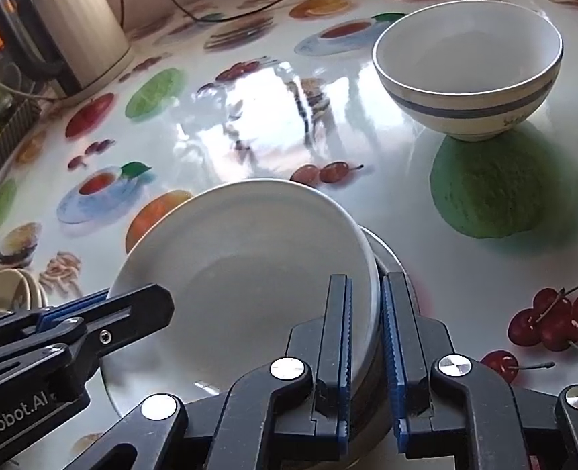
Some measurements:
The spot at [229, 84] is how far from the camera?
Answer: 15.2in or so.
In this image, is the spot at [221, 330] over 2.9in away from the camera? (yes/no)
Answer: Yes.
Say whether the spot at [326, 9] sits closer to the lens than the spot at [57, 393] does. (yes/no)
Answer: No.
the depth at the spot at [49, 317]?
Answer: It's roughly 5.7in from the lens.
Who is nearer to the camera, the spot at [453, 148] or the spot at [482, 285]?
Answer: The spot at [482, 285].
